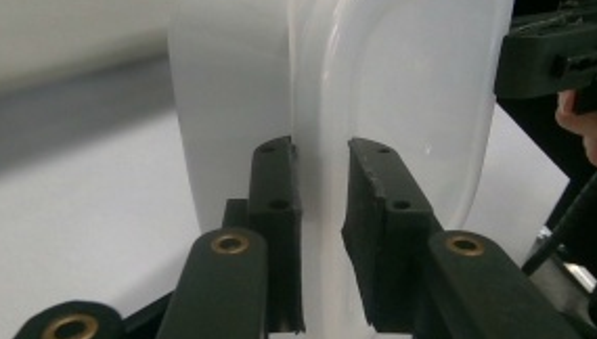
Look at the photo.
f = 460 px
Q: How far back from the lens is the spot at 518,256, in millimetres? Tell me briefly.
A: From the viewpoint of this photo, the spot at 518,256 is 394mm away.
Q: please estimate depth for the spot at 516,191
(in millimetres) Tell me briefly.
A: The spot at 516,191 sits 448mm from the camera.
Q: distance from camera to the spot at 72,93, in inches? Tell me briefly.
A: The distance between the lens and the spot at 72,93 is 10.5in.
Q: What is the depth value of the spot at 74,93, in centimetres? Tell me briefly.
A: The range from the camera to the spot at 74,93 is 26.7cm.
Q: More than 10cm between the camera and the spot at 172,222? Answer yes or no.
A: Yes.
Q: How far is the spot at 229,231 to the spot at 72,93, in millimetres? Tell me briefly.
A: The 3D distance between the spot at 229,231 and the spot at 72,93 comes to 232mm.
